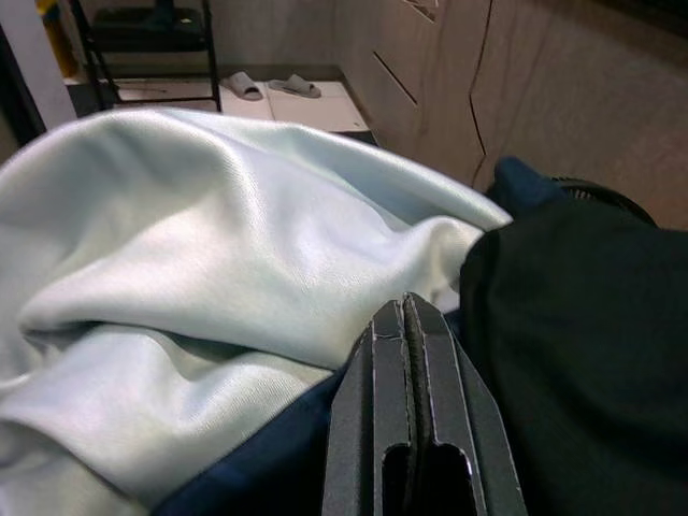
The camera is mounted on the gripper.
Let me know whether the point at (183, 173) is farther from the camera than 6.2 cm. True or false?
true
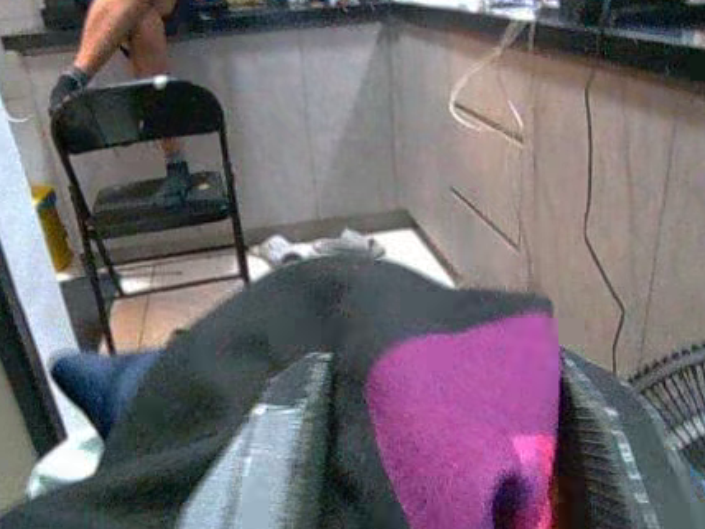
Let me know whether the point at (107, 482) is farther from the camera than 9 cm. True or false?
true
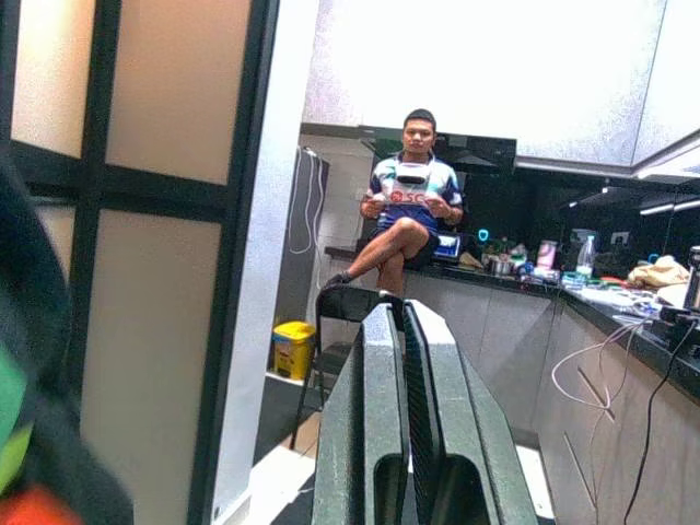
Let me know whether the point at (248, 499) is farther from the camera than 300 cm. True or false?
false
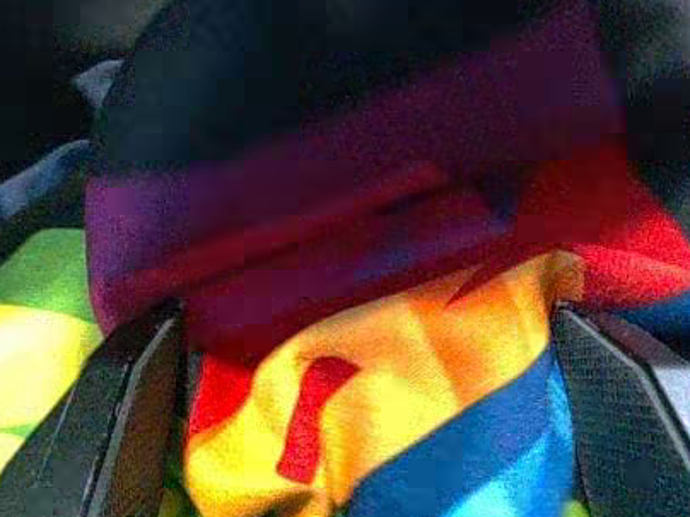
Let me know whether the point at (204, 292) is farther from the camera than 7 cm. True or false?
true
